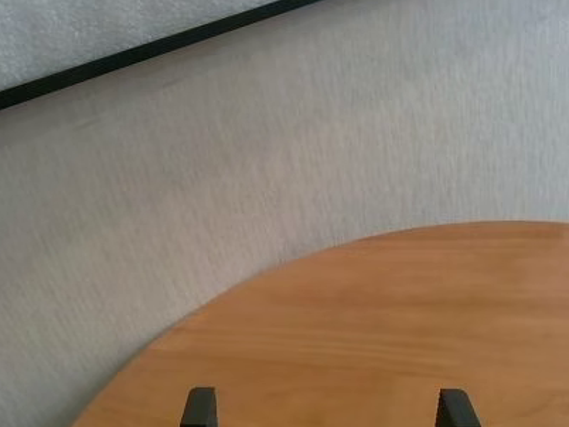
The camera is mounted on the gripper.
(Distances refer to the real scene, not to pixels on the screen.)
So how far is the spot at pixel <47, 181> from the spot at pixel <423, 386>?
=> About 329mm.
What is the Euclidean distance between the spot at pixel <466, 0> and the spot at pixel <58, 228>?
=> About 553mm.
From where this photo was taken, how far away is the spot at pixel <58, 228>?
=> About 456mm.
Am I right that the spot at pixel <479, 51> is closer to the camera than the spot at pixel <190, 228>, or not? (Y/N)
=> N.
Looking at this photo, is the spot at pixel <47, 181> farther from the camera than the spot at pixel <466, 0>? (Y/N)
=> N.
Find the distance between the spot at pixel <423, 386> and the camera.
=> About 385mm.
Has the spot at pixel <401, 340> got more than 250mm of space between it and the camera? (Y/N)
=> Y.
How far is the spot at pixel <190, 228> to the spot at pixel <479, 51>?
=> About 462mm.
